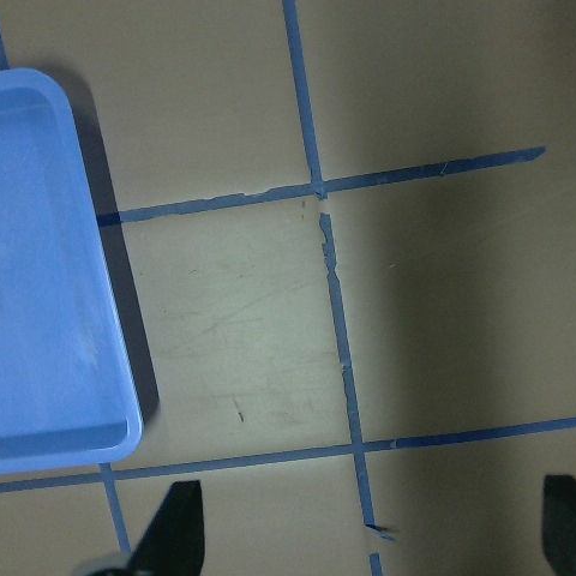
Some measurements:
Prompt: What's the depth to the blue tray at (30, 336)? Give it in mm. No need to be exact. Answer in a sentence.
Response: The blue tray at (30, 336) sits 500 millimeters from the camera.

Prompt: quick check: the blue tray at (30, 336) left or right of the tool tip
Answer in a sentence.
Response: To line up with the blue tray at (30, 336), the gripper must shift left.

